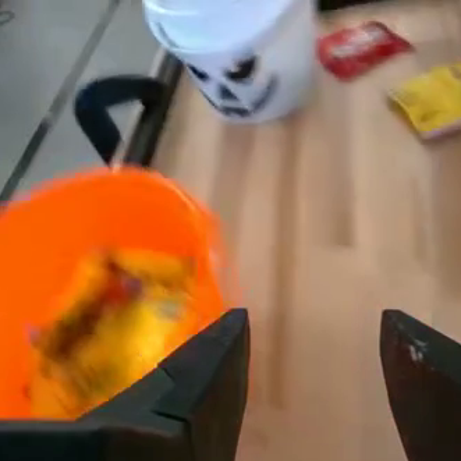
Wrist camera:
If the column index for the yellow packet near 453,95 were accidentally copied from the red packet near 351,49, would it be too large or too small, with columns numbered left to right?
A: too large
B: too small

B

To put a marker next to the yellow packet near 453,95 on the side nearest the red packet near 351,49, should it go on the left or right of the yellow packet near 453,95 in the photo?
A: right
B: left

B

